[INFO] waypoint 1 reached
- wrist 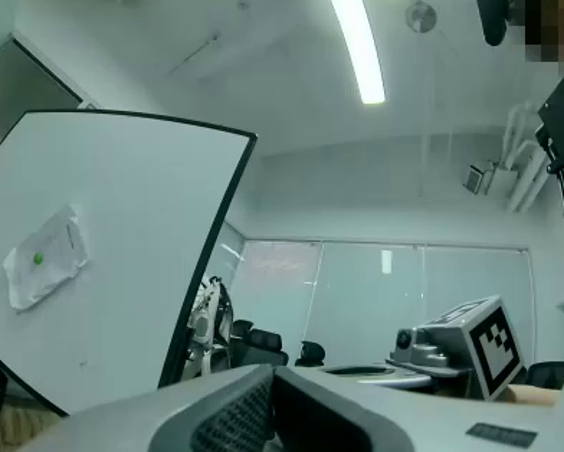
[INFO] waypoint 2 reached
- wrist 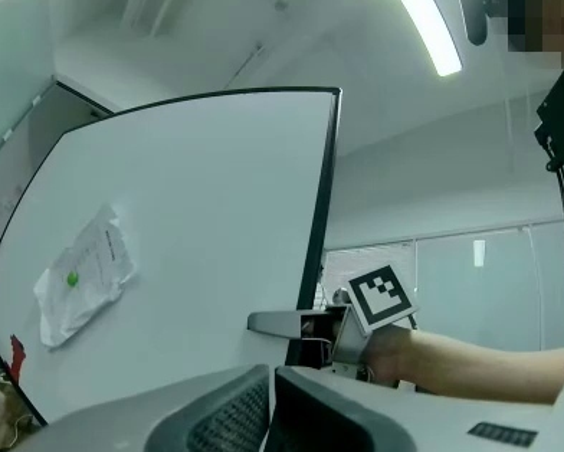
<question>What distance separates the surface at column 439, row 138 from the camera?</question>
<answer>Approx. 226.2 cm</answer>
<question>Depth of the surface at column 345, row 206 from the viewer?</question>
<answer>Approx. 301.4 cm</answer>
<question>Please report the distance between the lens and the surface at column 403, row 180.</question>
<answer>Approx. 246.5 cm</answer>
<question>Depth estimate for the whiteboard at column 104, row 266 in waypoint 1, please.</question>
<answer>Approx. 40.0 cm</answer>
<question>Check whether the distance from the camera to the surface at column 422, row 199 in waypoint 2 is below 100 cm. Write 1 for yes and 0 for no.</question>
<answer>0</answer>
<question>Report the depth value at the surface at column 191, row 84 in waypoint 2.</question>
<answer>Approx. 196.3 cm</answer>
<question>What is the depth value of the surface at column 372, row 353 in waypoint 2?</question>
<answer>Approx. 19.4 cm</answer>
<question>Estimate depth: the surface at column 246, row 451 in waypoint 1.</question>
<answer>Approx. 6.3 cm</answer>
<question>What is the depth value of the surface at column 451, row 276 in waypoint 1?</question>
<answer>Approx. 180.9 cm</answer>
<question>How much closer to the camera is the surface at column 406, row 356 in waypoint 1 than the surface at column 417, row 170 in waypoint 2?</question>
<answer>218.7 cm</answer>
